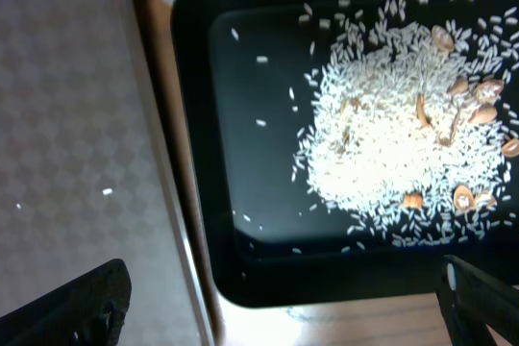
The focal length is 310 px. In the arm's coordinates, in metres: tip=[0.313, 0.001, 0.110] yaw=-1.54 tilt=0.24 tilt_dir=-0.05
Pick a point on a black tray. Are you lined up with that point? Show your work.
Black tray: pixel (234, 87)
Where the gripper would land: (274, 189)
Gap right in the image ≈ -0.025 m
Gap up in the image ≈ 0.068 m
Image right, in the arm's axes = (cos(yaw), sin(yaw)) = (cos(-1.54), sin(-1.54)) = (0.031, -1.000)
Image up, in the arm's axes = (-sin(yaw), cos(yaw)) = (1.000, 0.031)
Move = gap right · image right + gap up · image up = -0.025 · (0.031, -1.000) + 0.068 · (1.000, 0.031) = (0.067, 0.027) m
Target = tip + move = (0.313, 0.001) + (0.067, 0.027) = (0.380, 0.028) m
Distance to move = √(0.067² + 0.027²) = 0.072 m
Lined up (within 0.02 m)? 0.072 ≥ 0.02, so no
